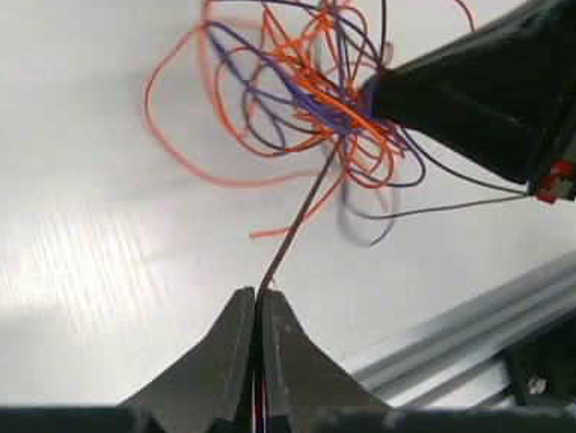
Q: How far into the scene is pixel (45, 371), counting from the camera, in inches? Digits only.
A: 12.6
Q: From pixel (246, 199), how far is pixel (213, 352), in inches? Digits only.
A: 11.8
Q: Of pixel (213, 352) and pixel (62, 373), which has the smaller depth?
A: pixel (213, 352)
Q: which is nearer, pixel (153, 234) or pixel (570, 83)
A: pixel (570, 83)
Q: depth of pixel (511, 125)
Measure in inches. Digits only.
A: 9.7
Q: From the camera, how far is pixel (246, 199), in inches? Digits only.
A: 15.7
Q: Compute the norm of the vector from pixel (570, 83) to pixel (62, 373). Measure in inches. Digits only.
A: 11.4
